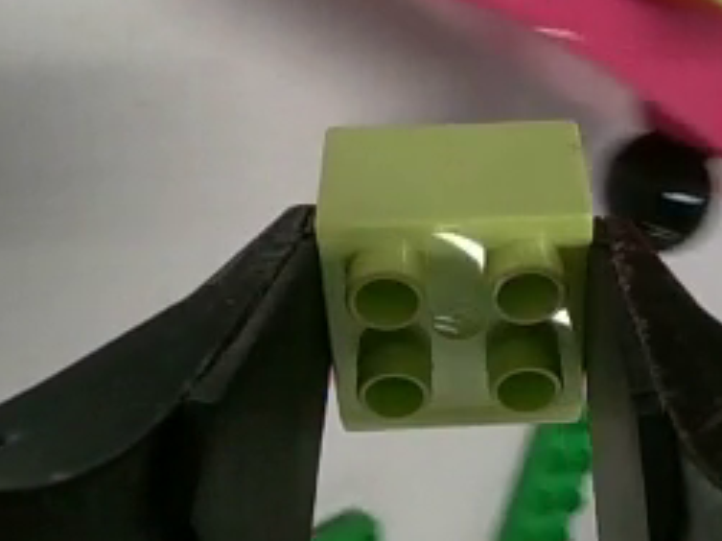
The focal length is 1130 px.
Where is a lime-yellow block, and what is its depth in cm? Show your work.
Location: (458, 306)
Endpoints: (449, 124), (459, 426)
Size in the image = √((459 − 449)² + (426 − 124)²) = 302 px
Real size ≈ 4.0 cm
Distance from the camera = focal length × real size ÷ size in the image = 1130 × 4.0 ÷ 302 = 15.0 cm
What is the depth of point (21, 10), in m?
0.258
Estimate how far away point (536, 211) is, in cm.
13.2
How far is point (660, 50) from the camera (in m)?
0.297
